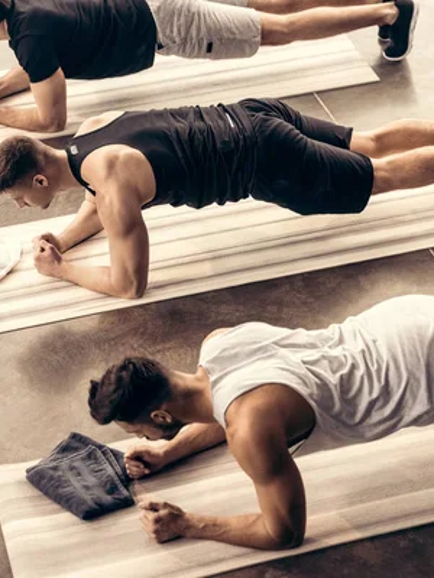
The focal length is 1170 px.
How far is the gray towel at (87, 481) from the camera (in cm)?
363.5
